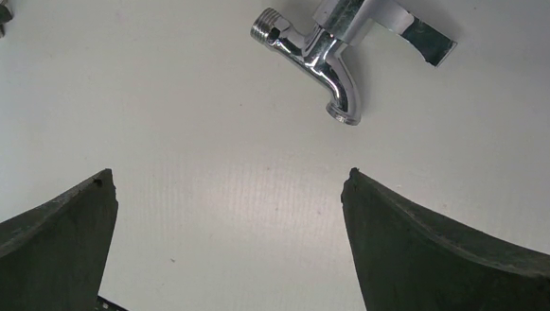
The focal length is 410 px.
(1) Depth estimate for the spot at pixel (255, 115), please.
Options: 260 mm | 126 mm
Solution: 260 mm
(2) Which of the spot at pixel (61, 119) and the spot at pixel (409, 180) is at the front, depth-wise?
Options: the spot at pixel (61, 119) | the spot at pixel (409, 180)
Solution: the spot at pixel (409, 180)
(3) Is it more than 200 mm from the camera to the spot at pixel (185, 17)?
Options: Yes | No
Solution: Yes
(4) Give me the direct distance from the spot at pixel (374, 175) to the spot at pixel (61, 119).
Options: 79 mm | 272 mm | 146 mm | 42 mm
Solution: 272 mm
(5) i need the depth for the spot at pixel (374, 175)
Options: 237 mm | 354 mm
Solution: 237 mm
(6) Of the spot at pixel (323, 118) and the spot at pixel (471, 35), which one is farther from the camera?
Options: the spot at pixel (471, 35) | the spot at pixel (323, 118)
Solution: the spot at pixel (323, 118)
